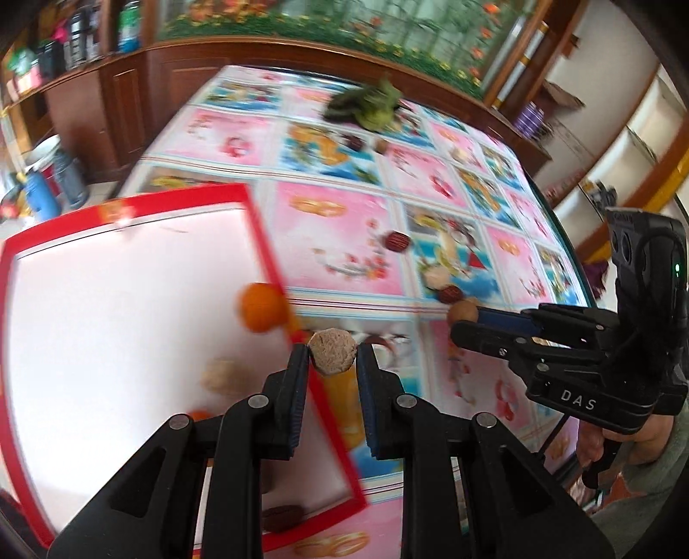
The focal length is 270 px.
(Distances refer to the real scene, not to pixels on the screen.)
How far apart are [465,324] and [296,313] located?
0.122 meters

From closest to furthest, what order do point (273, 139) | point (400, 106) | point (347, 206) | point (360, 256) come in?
point (360, 256) < point (347, 206) < point (273, 139) < point (400, 106)

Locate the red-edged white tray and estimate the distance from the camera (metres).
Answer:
(264, 241), 0.188 metres

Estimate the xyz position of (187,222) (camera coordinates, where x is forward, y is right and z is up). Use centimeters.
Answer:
(20.1, -12.5, 5.2)

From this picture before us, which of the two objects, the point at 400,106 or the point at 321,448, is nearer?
the point at 321,448

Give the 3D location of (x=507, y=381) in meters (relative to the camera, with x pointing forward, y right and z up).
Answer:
(0.219, 0.184, -0.104)

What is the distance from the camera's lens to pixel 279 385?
3.54 inches

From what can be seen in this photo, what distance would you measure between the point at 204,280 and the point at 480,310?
0.658ft

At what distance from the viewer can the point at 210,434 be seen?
0.217 feet

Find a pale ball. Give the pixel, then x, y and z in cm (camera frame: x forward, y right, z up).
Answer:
(220, 376), at (13.4, -6.3, -5.4)

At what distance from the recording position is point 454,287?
238 mm

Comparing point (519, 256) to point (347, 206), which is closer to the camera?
point (347, 206)

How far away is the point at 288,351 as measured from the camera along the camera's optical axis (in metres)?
0.178

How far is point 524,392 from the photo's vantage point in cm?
21.7

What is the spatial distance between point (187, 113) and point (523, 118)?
1.682m

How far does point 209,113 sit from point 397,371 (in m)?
0.403

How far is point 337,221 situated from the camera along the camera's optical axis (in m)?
0.259

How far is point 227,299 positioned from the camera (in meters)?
0.182

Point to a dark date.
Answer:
(282,518)

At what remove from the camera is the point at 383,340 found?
20.8 cm
